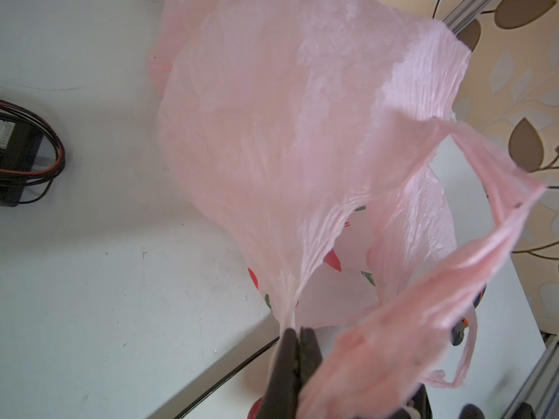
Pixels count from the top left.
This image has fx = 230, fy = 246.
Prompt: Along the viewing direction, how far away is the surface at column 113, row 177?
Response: About 24.2 cm from the camera.

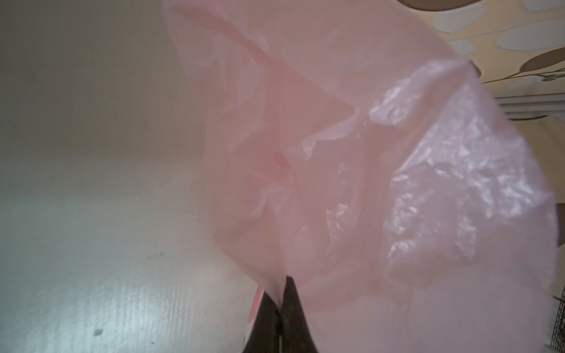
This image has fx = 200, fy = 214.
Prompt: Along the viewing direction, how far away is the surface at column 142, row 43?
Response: About 10.8 cm from the camera.

